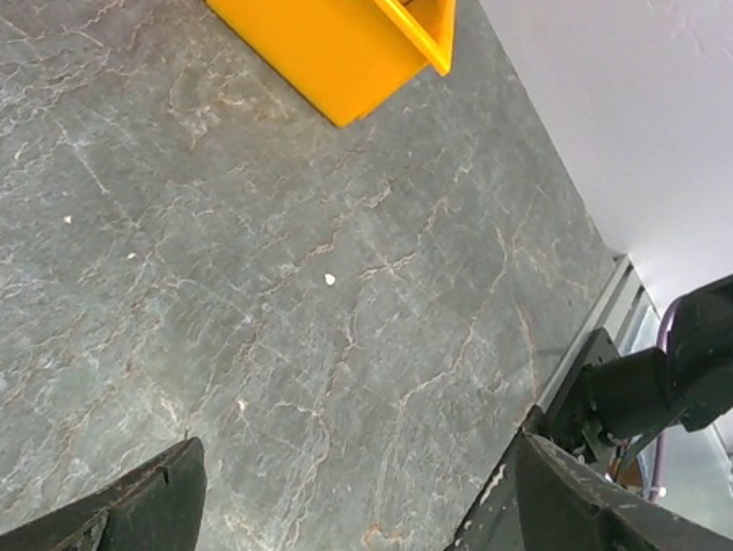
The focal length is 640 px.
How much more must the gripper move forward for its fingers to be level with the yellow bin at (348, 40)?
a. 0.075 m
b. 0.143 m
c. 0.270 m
c

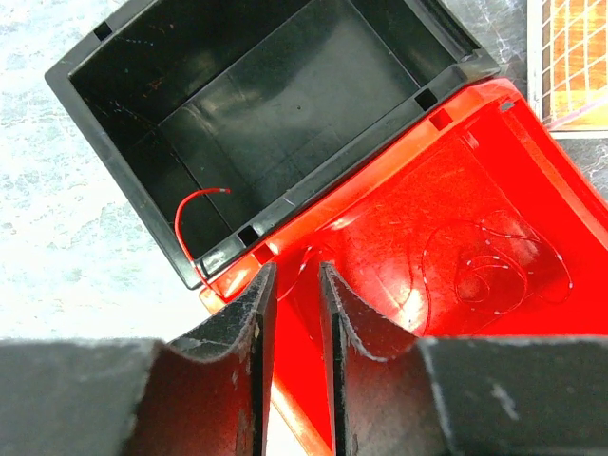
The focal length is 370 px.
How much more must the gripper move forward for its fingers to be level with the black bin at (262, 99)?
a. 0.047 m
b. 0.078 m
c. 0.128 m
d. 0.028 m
c

